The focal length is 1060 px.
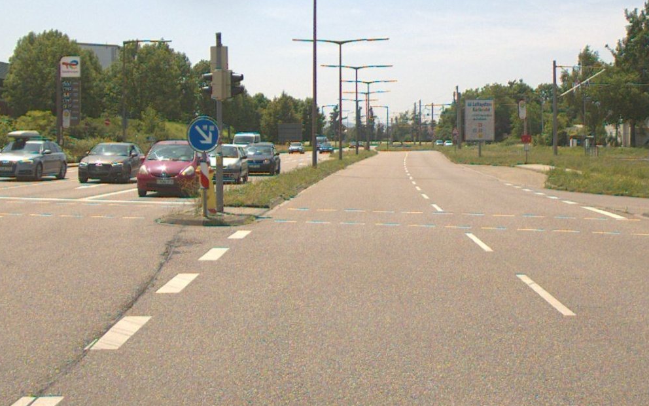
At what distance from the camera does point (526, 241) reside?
16.9 meters

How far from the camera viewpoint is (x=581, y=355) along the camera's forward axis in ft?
25.4

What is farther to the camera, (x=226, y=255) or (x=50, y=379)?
(x=226, y=255)

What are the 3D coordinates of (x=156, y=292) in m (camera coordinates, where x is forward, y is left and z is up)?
(11.02, 1.72, -0.86)

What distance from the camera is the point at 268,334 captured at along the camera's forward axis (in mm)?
8613

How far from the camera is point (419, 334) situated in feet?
28.4

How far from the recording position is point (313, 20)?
53.2 m

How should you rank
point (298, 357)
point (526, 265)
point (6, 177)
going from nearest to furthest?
1. point (298, 357)
2. point (526, 265)
3. point (6, 177)

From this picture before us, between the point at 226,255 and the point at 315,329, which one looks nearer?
the point at 315,329

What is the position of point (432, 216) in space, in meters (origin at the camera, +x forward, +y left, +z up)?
(22.25, -2.27, -0.27)

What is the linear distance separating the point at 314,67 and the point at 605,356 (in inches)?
1823

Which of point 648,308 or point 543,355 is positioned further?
point 648,308

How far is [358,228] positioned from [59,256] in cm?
625

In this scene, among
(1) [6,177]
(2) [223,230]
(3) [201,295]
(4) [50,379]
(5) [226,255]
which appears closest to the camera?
(4) [50,379]

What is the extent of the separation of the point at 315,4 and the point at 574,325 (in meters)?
45.4

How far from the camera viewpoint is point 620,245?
16.3 m

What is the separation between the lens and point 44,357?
303 inches

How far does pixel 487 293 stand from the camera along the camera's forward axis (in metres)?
10.8

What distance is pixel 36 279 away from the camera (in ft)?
39.6

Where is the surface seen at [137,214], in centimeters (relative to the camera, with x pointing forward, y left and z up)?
(2219, 387, -22)

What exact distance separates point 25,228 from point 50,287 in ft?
25.3

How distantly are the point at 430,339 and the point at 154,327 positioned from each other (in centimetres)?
233

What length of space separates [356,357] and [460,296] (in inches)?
127
